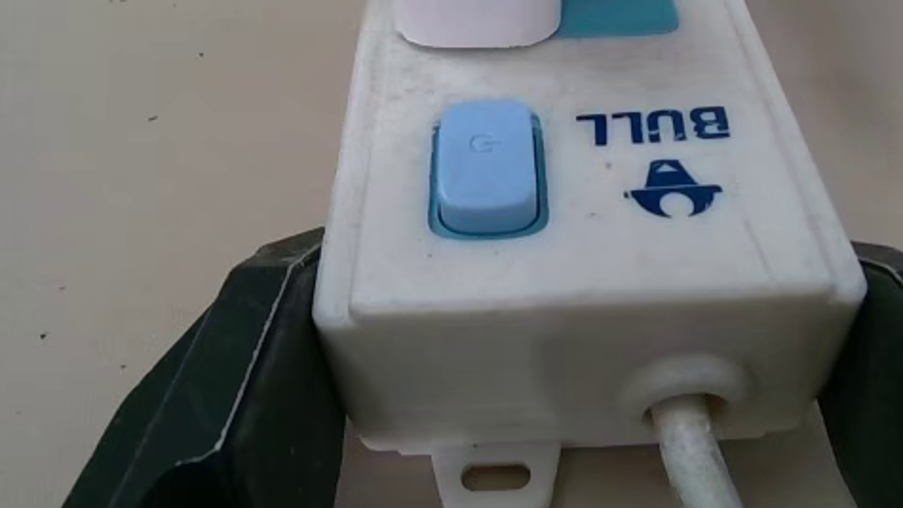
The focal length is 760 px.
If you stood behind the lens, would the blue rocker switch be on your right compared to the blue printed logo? No.
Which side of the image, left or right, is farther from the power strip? Left.
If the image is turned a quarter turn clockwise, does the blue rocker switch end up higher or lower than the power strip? Higher.
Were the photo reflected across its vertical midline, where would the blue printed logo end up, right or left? Left.
